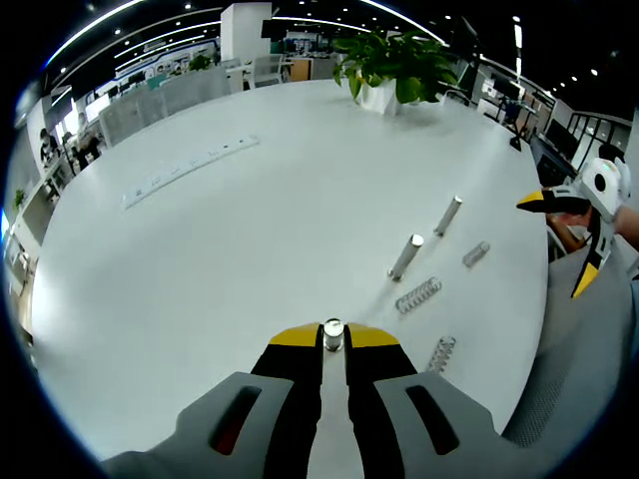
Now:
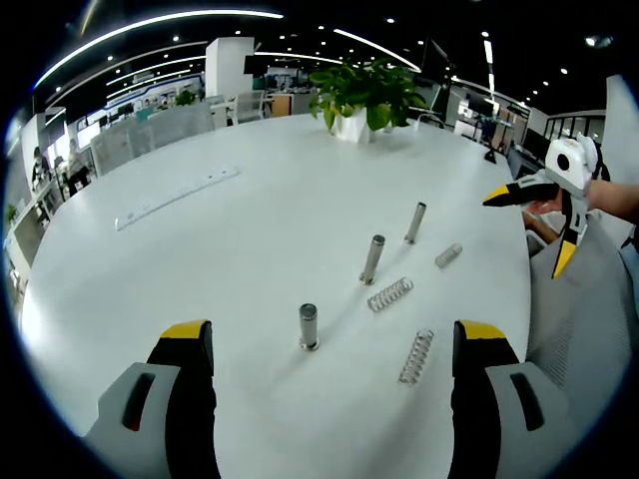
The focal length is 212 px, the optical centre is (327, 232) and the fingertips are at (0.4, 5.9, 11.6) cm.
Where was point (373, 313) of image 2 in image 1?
[400, 315]
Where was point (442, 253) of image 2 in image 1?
[471, 252]
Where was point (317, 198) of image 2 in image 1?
[342, 175]
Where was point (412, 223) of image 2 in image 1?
[444, 217]
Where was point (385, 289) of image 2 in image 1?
[414, 290]
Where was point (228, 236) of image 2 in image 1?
[245, 216]
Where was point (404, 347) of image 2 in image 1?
[426, 355]
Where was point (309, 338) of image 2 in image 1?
[333, 344]
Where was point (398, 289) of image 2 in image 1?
[427, 290]
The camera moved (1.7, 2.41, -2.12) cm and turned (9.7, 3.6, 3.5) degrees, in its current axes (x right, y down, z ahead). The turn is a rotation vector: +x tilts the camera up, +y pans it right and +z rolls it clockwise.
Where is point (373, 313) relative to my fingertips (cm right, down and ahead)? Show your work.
In image 1: (400, 315)
Lens distortion: small
Without the rotation = (400, 315) rotated by (-9.7, -3.6, -3.5) degrees = (397, 353)
Parallax in y = 353 - 313 = 40 px
Pixels from centre = 353 - 232 = 121 px
Depth = (focal length * move down - pixels from centre * move ahead) / parallax = (212 * 2.41 - 121 * (-2.12)) / 40 = (510.92 - (-256.52)) / 40 = 767.44 / 40 = 19.2 cm
Right of the camera: about 4.5 cm
Down from the camera: about 7.9 cm
From the fingertips = (right, down, depth) - fingertips = (4.5, 7.9, 19.2) - (0.4, 5.9, 11.6) = (4.1, 2.0, 7.6) cm
If I closed now, would that point be between the fingertips? no
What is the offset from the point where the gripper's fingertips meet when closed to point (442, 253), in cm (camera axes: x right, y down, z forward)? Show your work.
In image 1: (471, 252)
Lens distortion: large, but it mostly cancels out here
Without the rotation = (471, 252) rotated by (-9.7, -3.6, -3.5) degrees = (458, 279)
Parallax in y = 279 - 253 = 26 px
Pixels from centre = 279 - 232 = 47 px
Depth = (focal length * move down - pixels from centre * move ahead) / parallax = (212 * 2.41 - 47 * (-2.12)) / 26 = (510.92 - (-99.64)) / 26 = 610.56 / 26 = 23.5 cm
Right of the camera: about 14.3 cm
Down from the camera: about 2.6 cm
From the fingertips = (right, down, depth) - fingertips = (14.3, 2.6, 23.5) - (0.4, 5.9, 11.6) = (13.9, -3.3, 11.9) cm
If I closed now, would that point be between the fingertips? no
